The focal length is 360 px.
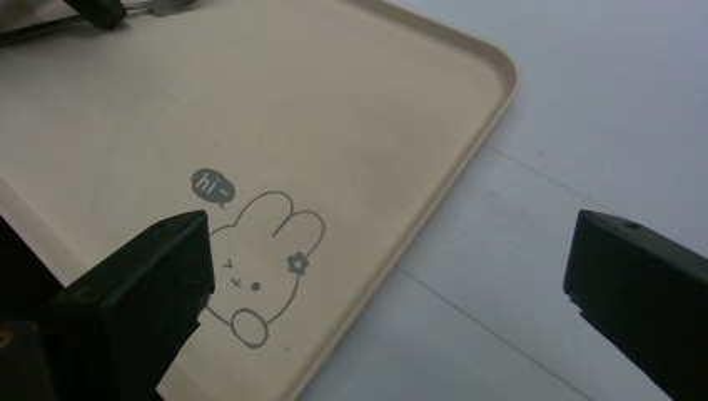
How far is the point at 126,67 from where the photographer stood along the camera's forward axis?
0.884 ft

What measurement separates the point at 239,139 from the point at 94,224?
0.10m

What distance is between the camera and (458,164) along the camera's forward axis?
20.9 centimetres

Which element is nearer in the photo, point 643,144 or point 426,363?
point 426,363

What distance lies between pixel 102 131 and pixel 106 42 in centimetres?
9.4

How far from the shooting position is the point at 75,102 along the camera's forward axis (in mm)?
255

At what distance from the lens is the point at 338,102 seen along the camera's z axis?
0.24 m

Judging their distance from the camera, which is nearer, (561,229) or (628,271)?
(628,271)

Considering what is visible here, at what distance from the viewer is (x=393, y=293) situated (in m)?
0.18

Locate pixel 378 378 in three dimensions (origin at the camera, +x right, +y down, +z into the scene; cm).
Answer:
(1.1, 8.1, 16.4)

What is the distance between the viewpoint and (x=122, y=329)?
6.0 centimetres

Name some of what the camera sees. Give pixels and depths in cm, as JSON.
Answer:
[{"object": "bunny drawing", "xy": [257, 268], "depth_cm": 19.0}]

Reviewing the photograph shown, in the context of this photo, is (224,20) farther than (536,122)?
Yes

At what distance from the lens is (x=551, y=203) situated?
0.20 meters

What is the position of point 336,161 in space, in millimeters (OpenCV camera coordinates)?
(-10, -23, 218)

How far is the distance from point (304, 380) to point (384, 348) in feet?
0.13

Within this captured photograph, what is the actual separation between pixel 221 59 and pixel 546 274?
10.04 inches

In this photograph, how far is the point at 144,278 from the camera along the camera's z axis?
0.215 ft
